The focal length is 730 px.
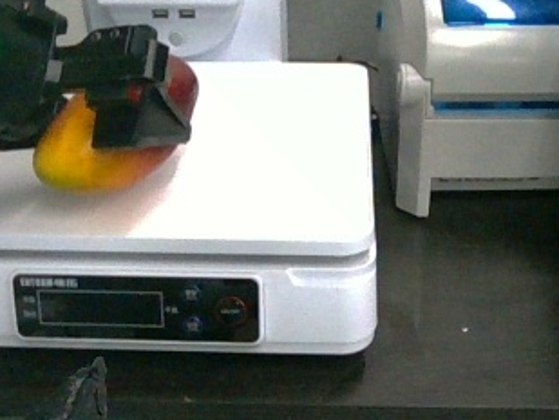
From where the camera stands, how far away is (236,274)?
385 mm

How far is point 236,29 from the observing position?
0.69 m

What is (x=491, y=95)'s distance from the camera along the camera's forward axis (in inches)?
20.28

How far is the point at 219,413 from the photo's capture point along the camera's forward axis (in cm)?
40.1

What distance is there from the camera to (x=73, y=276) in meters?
0.39

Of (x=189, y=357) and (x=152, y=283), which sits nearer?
(x=152, y=283)

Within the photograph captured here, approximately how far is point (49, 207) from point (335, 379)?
0.611ft

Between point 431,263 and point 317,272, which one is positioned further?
point 431,263

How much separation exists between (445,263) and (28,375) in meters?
0.28

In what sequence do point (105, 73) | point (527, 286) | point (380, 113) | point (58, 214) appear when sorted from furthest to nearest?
point (380, 113), point (527, 286), point (58, 214), point (105, 73)

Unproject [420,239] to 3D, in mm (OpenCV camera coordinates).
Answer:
(106, 23, 544)

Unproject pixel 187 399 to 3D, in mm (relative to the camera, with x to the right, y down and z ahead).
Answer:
(-50, 103, 400)

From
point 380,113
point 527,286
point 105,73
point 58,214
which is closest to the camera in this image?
point 105,73

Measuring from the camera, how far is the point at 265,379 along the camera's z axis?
0.41 meters

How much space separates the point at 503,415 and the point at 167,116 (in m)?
0.24

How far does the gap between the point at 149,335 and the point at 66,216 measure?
79 millimetres

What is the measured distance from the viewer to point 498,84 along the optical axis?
1.671 ft

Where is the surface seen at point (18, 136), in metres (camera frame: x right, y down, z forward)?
(-0.123, -0.035, 0.355)

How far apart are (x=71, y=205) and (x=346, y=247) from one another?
0.15m

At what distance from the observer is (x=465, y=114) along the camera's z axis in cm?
52.4

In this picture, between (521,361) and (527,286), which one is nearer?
(521,361)

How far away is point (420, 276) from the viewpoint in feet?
1.65

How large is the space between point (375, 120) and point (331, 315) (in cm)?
30.7
